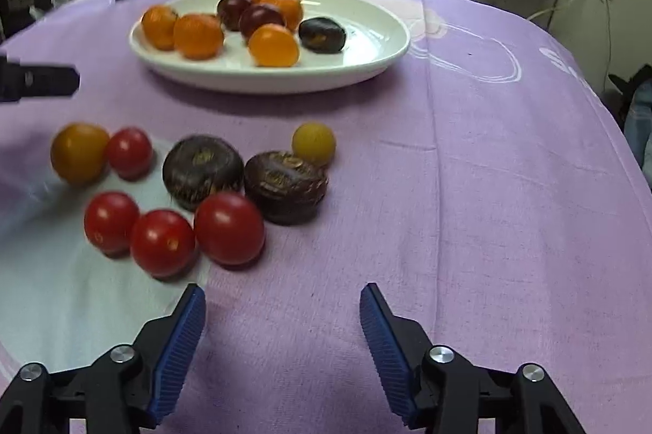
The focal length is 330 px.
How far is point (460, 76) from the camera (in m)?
0.261
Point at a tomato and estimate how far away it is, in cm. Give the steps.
Position in the image: (228, 227)
Opposite edges: (218, 192), (241, 267)
Span in pixels = √((241 − 218)² + (267 − 192)²) = 78 px
Actual span ≈ 3.4 cm
Distance from the camera = focal length × actual span ÷ span in pixels = 330 × 3.4 ÷ 78 = 14.4 cm
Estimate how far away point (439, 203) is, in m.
0.172
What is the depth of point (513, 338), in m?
0.118
